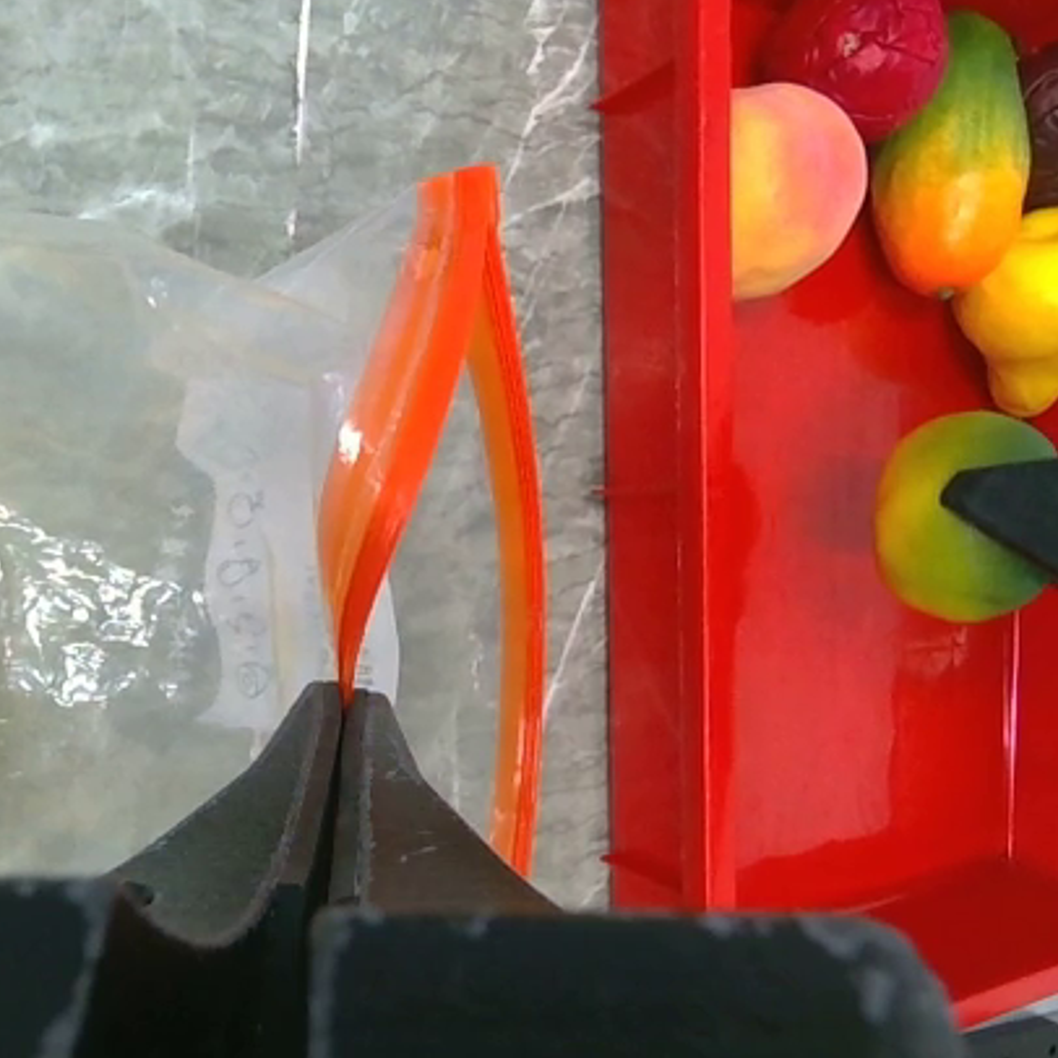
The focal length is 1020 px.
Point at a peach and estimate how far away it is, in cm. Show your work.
Pixel: (798, 152)
Opposite edges: (798, 87), (798, 280)
Size in the image = 280 − 87 = 193 px
Actual size ≈ 6.5 cm
Depth = focal length × actual size / size in the image = 1020 × 6.5 / 193 = 34.4 cm
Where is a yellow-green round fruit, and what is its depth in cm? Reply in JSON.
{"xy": [949, 569], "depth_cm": 35.1}
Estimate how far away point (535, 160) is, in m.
0.382
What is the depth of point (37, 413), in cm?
31.2
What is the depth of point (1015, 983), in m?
0.423
